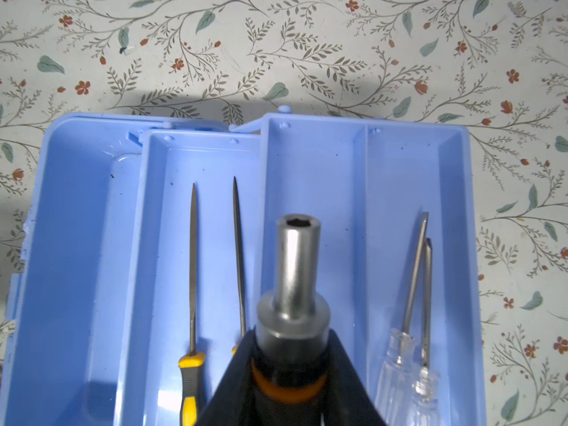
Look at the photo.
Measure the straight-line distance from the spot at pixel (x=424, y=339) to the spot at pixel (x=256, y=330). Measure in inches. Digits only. 5.0
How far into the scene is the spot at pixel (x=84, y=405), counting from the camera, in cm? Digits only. 23.9
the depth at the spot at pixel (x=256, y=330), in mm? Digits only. 67
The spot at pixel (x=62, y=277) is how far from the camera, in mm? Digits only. 213
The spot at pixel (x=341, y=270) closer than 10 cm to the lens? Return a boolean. False
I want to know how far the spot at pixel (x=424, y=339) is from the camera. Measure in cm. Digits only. 14.3
